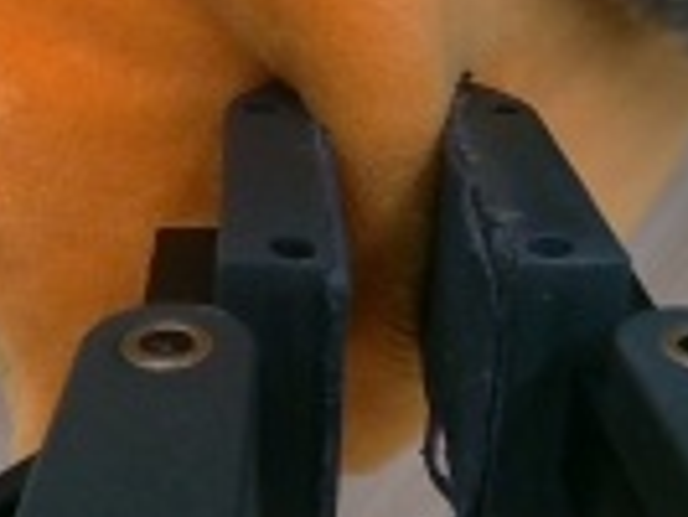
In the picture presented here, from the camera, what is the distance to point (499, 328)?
0.077 m

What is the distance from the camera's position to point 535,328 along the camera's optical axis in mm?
77

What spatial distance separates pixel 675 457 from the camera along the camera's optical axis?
0.208 feet

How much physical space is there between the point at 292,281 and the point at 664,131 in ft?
0.259

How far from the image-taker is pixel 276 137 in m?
0.090

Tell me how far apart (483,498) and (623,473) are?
1.3 centimetres

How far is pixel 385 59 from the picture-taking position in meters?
0.088

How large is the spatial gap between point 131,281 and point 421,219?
0.092ft

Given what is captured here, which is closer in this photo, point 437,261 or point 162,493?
point 162,493

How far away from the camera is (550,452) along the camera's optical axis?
0.081m

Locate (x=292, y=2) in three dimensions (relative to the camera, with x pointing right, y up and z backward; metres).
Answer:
(-0.004, 0.020, -0.085)

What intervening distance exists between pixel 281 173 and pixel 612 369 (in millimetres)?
29

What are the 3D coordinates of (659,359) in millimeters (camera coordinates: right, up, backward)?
(19, -6, -71)

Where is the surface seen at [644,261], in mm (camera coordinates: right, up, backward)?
(47, 0, -180)

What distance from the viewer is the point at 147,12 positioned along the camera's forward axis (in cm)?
9.3

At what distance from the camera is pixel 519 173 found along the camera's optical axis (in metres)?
0.086

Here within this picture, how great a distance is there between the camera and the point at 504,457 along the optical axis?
8.1 centimetres

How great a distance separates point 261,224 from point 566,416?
0.025 meters

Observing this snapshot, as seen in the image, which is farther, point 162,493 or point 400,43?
point 400,43

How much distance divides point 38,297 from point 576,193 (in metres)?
0.053
